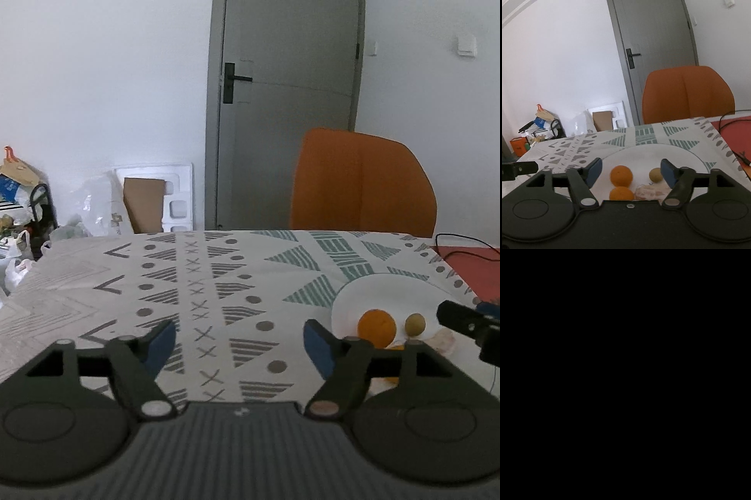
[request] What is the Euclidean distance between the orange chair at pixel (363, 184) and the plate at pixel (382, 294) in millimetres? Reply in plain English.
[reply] My estimate is 520 mm.
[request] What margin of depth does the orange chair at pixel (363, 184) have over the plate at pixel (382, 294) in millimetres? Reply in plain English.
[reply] Close to 434 mm.
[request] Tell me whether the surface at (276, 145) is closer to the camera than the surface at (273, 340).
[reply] No.
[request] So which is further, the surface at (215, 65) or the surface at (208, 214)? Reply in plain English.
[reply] The surface at (208, 214) is the more distant one.
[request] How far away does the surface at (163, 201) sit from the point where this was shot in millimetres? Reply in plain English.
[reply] Around 1604 mm.
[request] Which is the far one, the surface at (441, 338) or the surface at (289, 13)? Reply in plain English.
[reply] That would be the surface at (289, 13).
